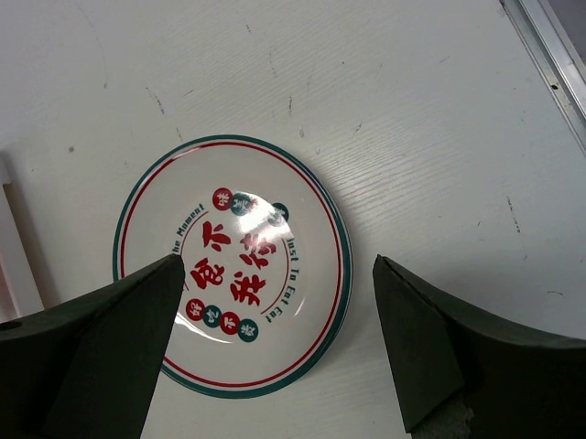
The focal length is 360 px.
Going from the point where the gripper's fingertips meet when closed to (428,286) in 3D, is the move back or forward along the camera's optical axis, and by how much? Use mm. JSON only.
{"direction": "back", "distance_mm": 39}

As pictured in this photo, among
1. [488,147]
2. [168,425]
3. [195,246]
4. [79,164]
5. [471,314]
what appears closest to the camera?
[471,314]

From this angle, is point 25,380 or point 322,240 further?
point 322,240

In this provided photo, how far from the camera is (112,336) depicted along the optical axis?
0.09 meters

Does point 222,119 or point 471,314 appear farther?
point 222,119

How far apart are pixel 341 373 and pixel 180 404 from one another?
15.2cm

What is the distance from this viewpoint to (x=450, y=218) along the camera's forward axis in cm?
25.7

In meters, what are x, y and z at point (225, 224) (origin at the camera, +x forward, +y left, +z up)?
(0.290, 0.055, 0.000)

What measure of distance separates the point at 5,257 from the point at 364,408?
1.140 feet

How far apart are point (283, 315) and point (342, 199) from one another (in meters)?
0.10

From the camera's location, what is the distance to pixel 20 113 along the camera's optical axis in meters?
0.38

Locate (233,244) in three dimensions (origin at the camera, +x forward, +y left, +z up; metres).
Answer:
(0.288, 0.048, -0.016)

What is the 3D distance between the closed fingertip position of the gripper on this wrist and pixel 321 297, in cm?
11.8

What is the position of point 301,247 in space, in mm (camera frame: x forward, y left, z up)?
(270, -6, -17)

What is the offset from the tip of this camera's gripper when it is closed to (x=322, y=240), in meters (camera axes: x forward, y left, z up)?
(0.108, -0.027, 0.006)

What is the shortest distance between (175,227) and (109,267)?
98 millimetres

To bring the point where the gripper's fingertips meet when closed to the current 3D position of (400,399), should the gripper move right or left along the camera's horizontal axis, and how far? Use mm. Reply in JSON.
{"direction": "right", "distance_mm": 41}

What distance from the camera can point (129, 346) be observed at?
10.2cm

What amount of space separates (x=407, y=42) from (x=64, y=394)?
29.2 centimetres

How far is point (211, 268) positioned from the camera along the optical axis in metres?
0.29

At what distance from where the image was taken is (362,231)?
0.28 m

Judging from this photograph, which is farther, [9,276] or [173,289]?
[9,276]

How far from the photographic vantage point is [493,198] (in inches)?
9.82

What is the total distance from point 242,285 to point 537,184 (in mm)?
225

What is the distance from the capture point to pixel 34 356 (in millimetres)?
64

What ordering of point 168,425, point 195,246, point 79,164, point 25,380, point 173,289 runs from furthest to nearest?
point 79,164, point 168,425, point 195,246, point 173,289, point 25,380

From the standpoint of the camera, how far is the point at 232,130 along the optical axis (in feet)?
1.01
